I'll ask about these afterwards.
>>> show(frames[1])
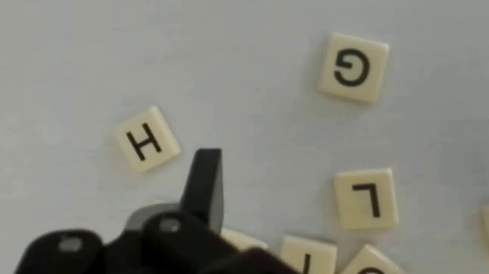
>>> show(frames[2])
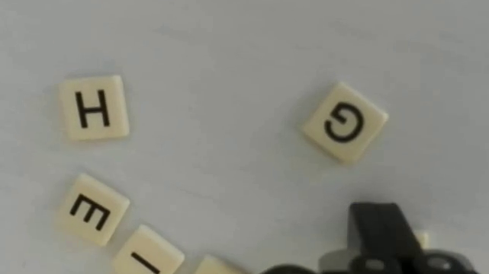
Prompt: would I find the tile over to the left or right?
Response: right

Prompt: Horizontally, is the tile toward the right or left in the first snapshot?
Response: right

